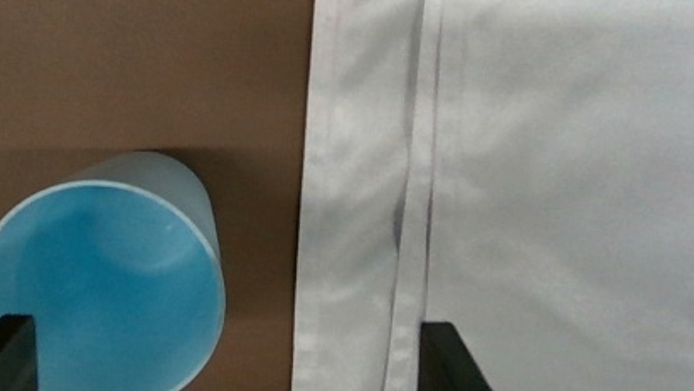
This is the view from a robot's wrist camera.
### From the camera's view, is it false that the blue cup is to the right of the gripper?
yes

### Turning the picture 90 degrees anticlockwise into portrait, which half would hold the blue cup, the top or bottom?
bottom

